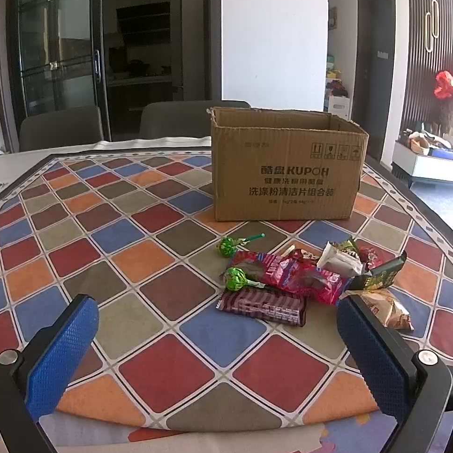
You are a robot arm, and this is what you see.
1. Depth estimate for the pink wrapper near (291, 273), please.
Somewhere near 31.6 cm.
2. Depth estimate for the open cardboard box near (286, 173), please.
Somewhere near 40.4 cm.
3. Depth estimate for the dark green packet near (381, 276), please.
Somewhere near 27.6 cm.
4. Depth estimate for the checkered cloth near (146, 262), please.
Somewhere near 36.8 cm.
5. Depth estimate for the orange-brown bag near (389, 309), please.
Somewhere near 23.8 cm.
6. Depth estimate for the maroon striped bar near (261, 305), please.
Somewhere near 29.2 cm.
